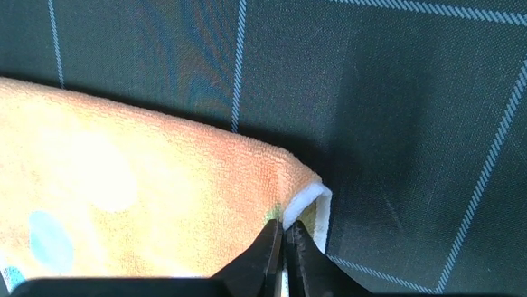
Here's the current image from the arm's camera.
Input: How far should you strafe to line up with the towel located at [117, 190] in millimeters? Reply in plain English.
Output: For the towel located at [117, 190]: 91mm left.
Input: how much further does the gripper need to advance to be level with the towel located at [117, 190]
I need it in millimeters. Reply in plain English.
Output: 38mm more.
